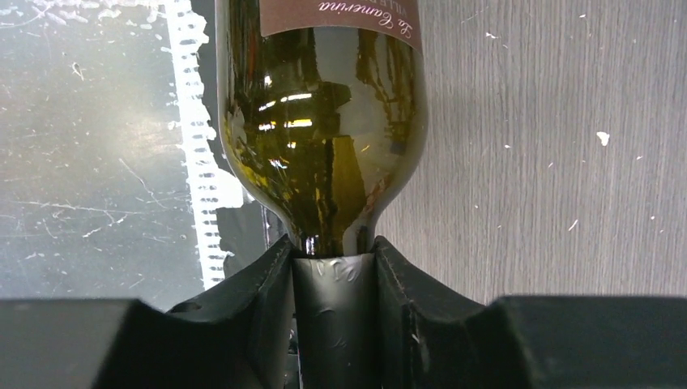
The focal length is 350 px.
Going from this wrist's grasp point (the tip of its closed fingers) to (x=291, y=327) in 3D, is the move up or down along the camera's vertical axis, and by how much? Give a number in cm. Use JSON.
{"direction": "down", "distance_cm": 2.9}

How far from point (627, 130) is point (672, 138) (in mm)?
28

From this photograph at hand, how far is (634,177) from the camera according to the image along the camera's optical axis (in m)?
0.24

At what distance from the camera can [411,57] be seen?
0.376ft

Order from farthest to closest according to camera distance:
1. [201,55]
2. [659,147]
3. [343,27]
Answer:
[201,55] > [659,147] > [343,27]

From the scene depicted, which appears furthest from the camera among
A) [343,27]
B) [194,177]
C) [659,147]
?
[194,177]

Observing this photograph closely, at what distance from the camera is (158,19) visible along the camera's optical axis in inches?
11.18

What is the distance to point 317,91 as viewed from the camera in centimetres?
10.2

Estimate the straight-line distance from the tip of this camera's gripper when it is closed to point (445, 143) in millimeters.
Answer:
154

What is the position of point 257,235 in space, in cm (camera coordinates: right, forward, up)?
(-7.2, 30.6, -3.2)

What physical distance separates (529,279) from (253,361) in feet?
0.85

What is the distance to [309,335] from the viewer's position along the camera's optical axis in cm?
11.6

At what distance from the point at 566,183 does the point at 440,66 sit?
0.12 meters

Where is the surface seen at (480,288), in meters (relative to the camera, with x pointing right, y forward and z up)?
(0.113, 0.281, -0.072)

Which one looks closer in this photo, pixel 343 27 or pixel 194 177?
pixel 343 27

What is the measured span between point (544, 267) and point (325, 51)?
251 millimetres

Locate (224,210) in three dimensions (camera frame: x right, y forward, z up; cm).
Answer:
(-10.0, 30.7, -1.0)

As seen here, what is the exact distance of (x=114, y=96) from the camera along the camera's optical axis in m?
0.30

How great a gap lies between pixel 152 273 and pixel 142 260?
16 mm

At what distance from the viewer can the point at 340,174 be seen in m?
0.11

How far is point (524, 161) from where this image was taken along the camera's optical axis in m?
0.26

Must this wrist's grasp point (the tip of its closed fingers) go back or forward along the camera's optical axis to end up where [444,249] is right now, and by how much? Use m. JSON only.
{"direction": "forward", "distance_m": 0.131}

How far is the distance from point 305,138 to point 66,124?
32.8 cm

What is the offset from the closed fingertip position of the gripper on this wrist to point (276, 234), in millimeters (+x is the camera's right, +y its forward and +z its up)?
(-51, 156, -13)

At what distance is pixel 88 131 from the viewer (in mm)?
317

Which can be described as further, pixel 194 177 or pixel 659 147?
pixel 194 177

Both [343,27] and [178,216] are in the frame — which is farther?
[178,216]
